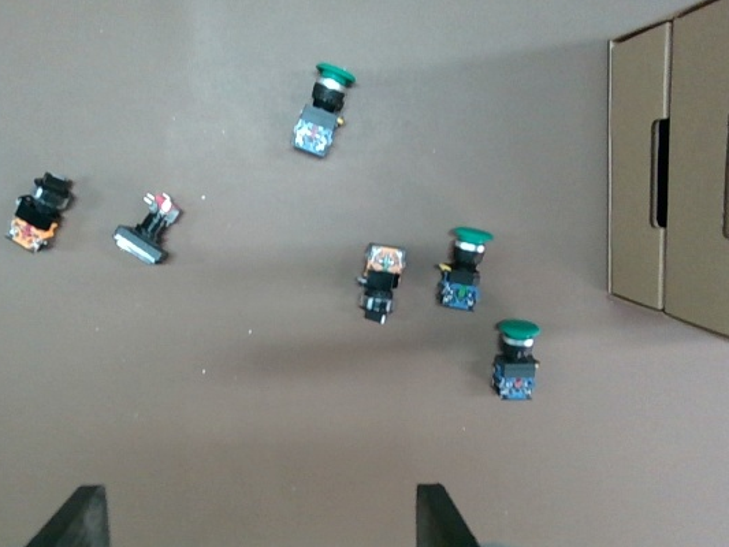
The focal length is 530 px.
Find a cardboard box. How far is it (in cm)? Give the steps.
Position in the image: (669, 66)
Edge pixels: (668, 19), (668, 313)
Span in the image = 313 - 19 = 294 px
Actual span ≈ 23.2 cm
Depth = focal length × actual span / span in the image = 530 × 23.2 / 294 = 41.8 cm
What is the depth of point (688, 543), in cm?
60.3
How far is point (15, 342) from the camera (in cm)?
56.9
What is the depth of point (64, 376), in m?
0.58
